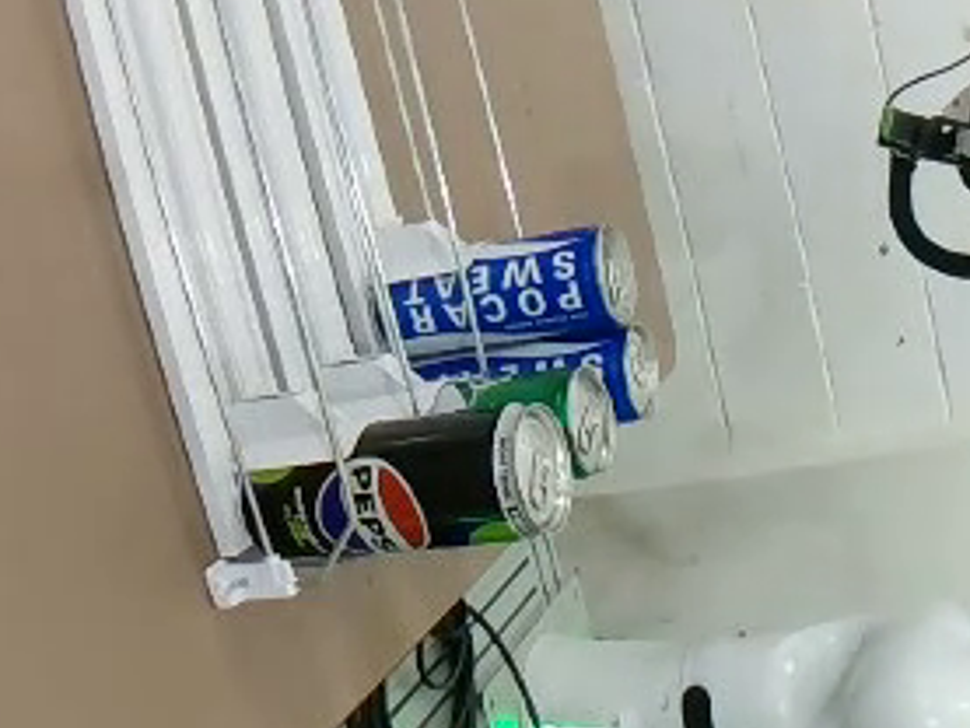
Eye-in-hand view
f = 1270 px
Estimate the black can at column 446, row 477's real width, not how big it looks in the image. I need it in cm.

5.0

Quick check: how far is the can rack at column 267, row 232 from the black can at column 446, row 477 in cm?

17.4

Measure the black can at column 446, row 477 for me, longest side. I need it in cm.

13.6

